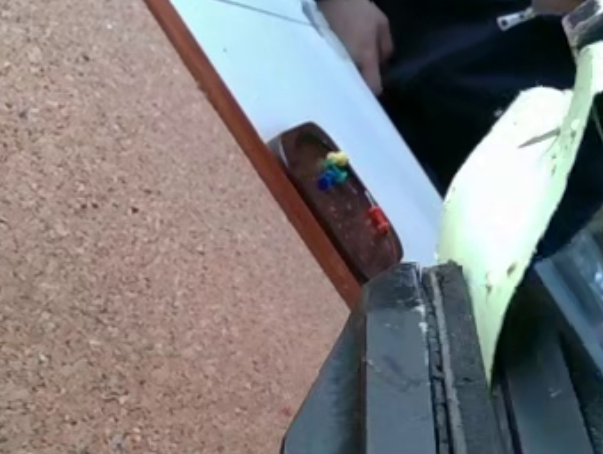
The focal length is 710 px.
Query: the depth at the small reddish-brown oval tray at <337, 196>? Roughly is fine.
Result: 35 cm
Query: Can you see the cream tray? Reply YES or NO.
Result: NO
